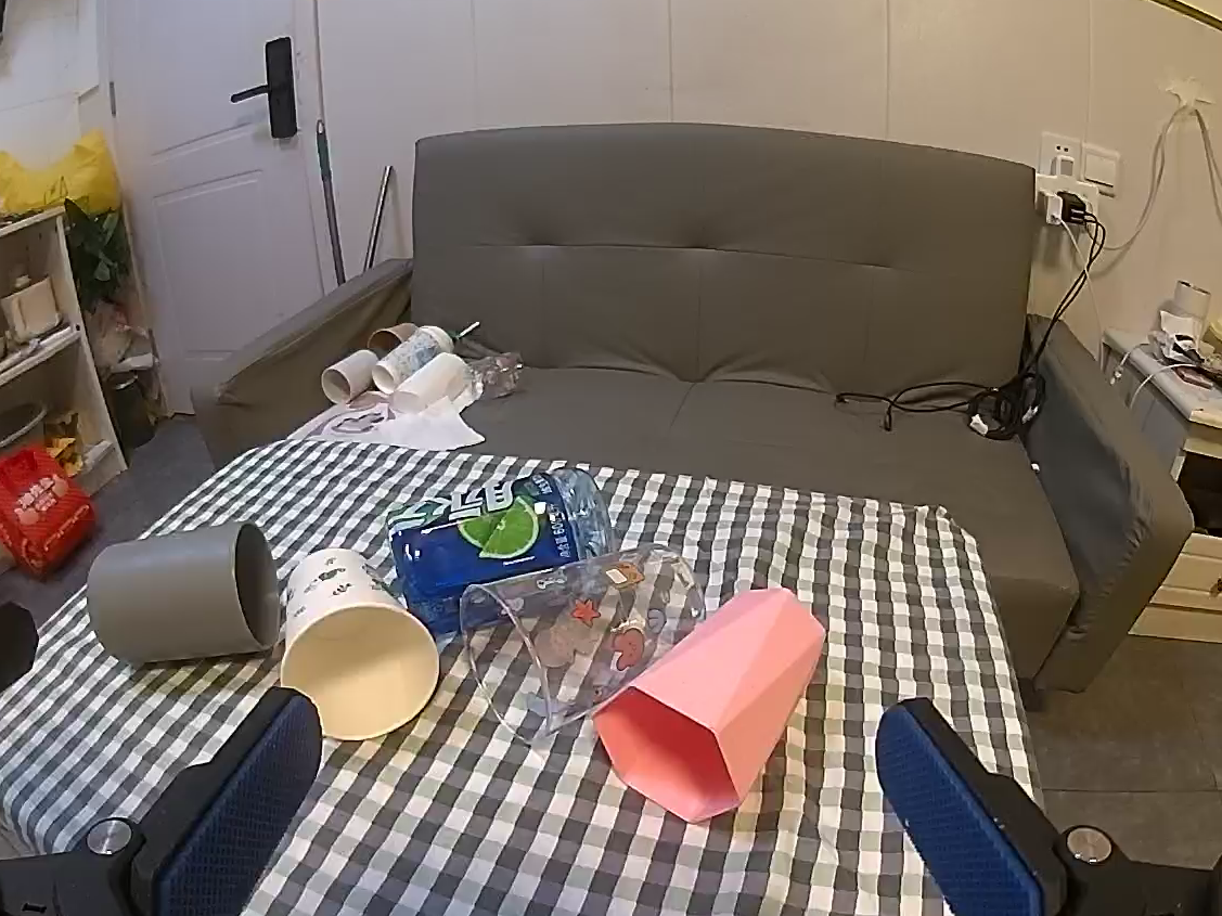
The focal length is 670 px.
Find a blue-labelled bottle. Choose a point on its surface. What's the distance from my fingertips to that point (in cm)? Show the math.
Where the fingertips would meet: pixel (607, 688), depth ~ 12.9 cm
Blue-labelled bottle: pixel (532, 521), depth ~ 32.7 cm
Forward = object depth - fingertip depth = 32.7 - 12.9 = 19.8 cm
Right of the fingertips ~ -3.5 cm
Down from the fingertips ~ -2.8 cm
Distance = sqrt(forward**2 + right**2 + down**2) = sqrt(19.8**2 + (-3.5)**2 + (-2.8)**2) = 20.3 cm
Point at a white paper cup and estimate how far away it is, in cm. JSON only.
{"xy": [358, 654], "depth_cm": 28.4}
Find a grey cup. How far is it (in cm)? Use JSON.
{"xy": [189, 595], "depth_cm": 29.0}
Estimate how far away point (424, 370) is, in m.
1.099
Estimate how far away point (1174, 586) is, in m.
0.893
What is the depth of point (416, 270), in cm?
126.3
